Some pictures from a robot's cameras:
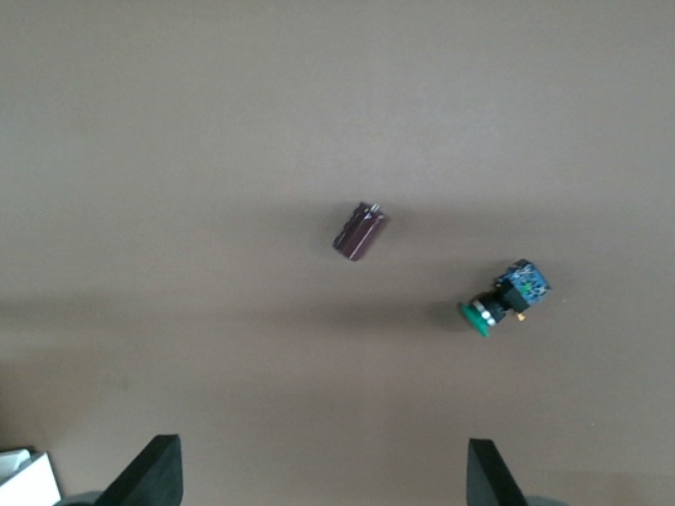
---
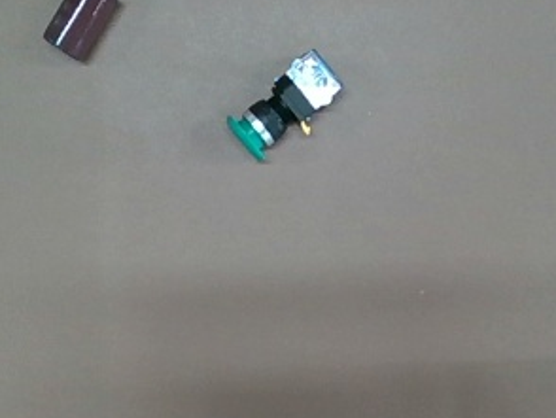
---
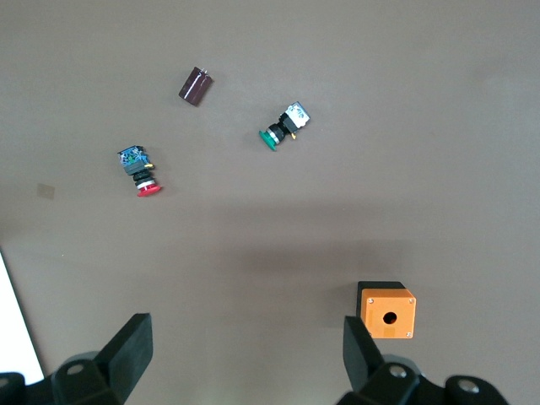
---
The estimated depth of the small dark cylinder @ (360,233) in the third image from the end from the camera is forty-six centimetres.
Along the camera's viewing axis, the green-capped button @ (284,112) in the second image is fifty-one centimetres out.
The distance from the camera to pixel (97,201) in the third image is fifty-six centimetres.
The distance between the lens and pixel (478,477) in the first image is thirteen centimetres.
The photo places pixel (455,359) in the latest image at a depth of fifty-nine centimetres.
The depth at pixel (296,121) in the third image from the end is forty-seven centimetres.
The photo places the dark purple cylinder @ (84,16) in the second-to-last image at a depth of fifty-one centimetres.
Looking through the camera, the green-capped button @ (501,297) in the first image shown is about forty-five centimetres away.
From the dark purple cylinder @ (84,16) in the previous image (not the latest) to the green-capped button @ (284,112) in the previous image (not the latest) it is fifteen centimetres.
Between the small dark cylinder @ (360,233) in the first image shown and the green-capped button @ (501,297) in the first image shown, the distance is fifteen centimetres.
